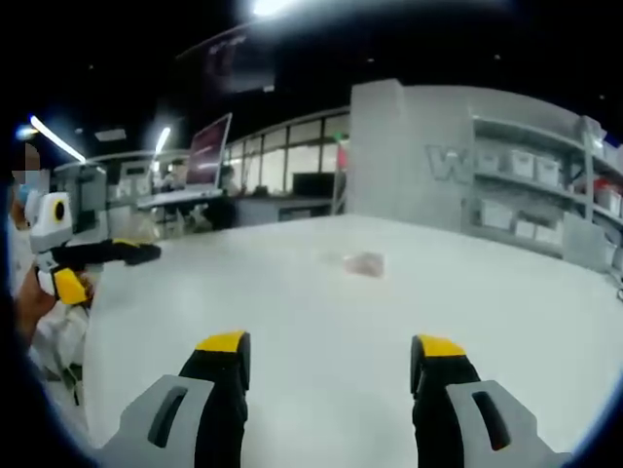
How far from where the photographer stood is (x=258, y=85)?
17.64 inches

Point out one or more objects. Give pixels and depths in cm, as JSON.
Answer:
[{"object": "bag", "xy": [363, 262], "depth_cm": 38.0}]

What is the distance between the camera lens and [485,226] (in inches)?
82.86

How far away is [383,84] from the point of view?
8.686 ft

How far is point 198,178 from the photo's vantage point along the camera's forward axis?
0.613 m

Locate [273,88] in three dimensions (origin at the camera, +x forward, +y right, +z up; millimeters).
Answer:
(452, -148, 430)

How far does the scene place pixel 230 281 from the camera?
307 mm

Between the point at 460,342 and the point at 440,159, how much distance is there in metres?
3.156

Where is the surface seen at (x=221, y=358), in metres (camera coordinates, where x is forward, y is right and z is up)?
(0.069, -0.045, -0.051)

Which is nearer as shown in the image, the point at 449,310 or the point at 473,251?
the point at 449,310

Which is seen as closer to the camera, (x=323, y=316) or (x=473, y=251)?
(x=323, y=316)

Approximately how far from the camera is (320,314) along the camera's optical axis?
0.810ft

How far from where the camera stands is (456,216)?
2566 mm

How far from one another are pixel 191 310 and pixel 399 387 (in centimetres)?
25.1

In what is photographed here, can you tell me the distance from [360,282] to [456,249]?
1.563ft

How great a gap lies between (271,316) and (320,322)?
0.061 m

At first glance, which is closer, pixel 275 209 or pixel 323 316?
pixel 323 316

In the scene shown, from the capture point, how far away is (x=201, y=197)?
0.488 metres
